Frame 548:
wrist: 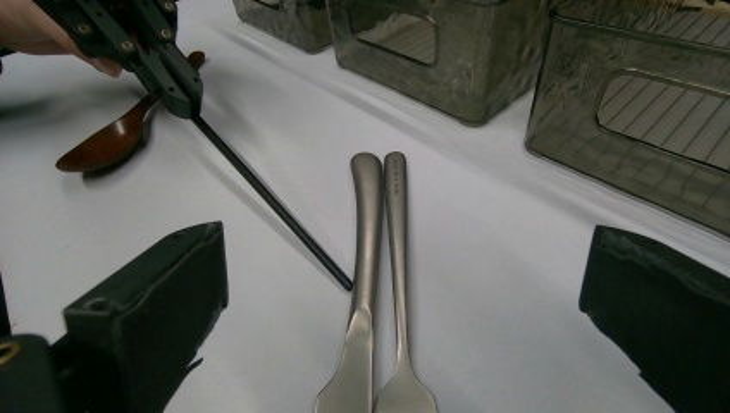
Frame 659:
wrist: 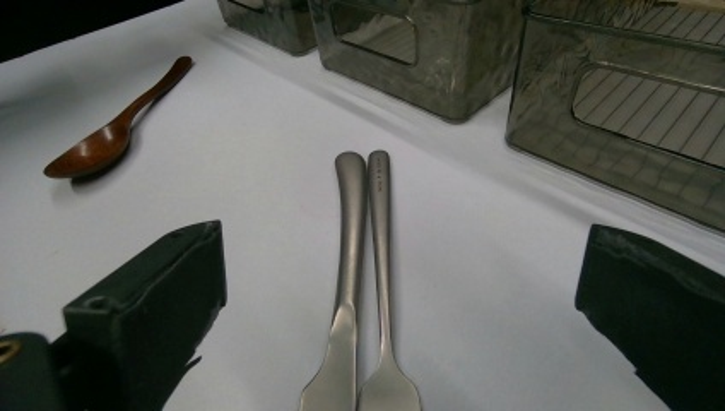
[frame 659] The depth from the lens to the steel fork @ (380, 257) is 0.175 meters.
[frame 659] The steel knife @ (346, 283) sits 0.169 meters from the camera.
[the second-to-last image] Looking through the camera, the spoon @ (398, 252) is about 0.177 meters away.
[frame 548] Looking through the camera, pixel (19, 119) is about 0.330 meters away.
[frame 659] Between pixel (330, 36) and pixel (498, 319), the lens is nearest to pixel (498, 319).
